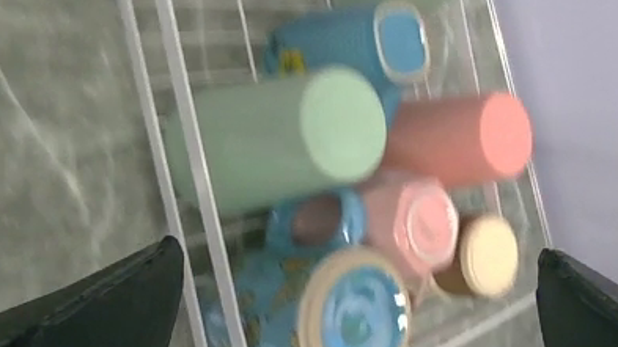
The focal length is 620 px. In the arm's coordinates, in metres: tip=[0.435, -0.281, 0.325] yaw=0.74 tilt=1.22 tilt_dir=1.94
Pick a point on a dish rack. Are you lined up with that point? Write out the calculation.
Dish rack: at (194, 24)
Spot straight below the gripper: (17, 277)
Gap right in the image ≈ 0.096 m
Gap up in the image ≈ 0.193 m
Image right, in the arm's axes = (cos(yaw), sin(yaw)) = (cos(0.74), sin(0.74)) = (0.738, 0.674)
Image up, in the arm's axes = (-sin(yaw), cos(yaw)) = (-0.674, 0.738)
Move = gap right * image right + gap up * image up = 0.096 * (0.738, 0.674) + 0.193 * (-0.674, 0.738) = (-0.059, 0.207) m
Target = tip + move = (0.435, -0.281) + (-0.059, 0.207) = (0.376, -0.074) m
Length of the move = sqrt((-0.059)^2 + 0.207^2) = 0.215 m
Lined up (within 0.02 m)? 0.215 >= 0.02, so no
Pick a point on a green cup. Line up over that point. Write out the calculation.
Green cup: at (296, 135)
Spot straight below the gripper: (17, 277)
Gap right in the image ≈ 0.077 m
Gap up in the image ≈ 0.071 m
Image right, in the arm's axes = (cos(yaw), sin(yaw)) = (cos(0.74), sin(0.74)) = (0.738, 0.674)
Image up, in the arm's axes = (-sin(yaw), cos(yaw)) = (-0.674, 0.738)
Move = gap right * image right + gap up * image up = 0.077 * (0.738, 0.674) + 0.071 * (-0.674, 0.738) = (0.009, 0.104) m
Target = tip + move = (0.435, -0.281) + (0.009, 0.104) = (0.444, -0.177) m
Length of the move = sqrt(0.009^2 + 0.104^2) = 0.104 m
Lined up before the move (within 0.02 m)? 0.104 >= 0.02, so no
